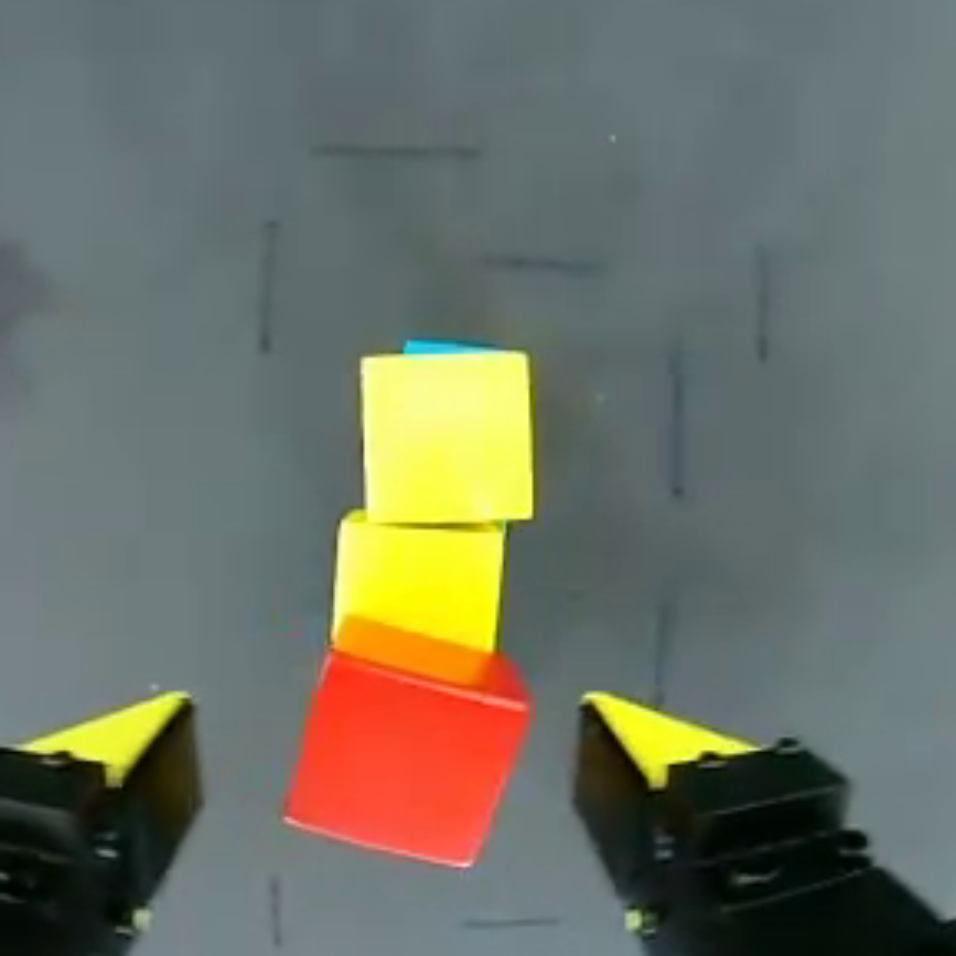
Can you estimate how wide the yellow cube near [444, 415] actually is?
2.9 cm

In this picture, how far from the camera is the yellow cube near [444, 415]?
12.3 cm

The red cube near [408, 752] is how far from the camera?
9.5 cm

